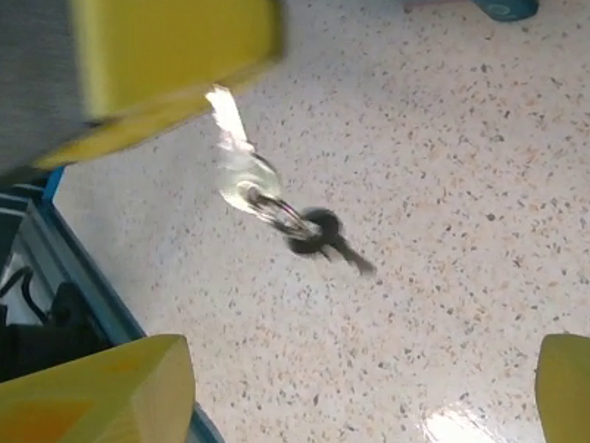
The sideways direction that takes the gripper away from the small silver key at <225, 125> is right.
Gripper direction (vertical, image) to get closer to the small silver key at <225, 125>: up.
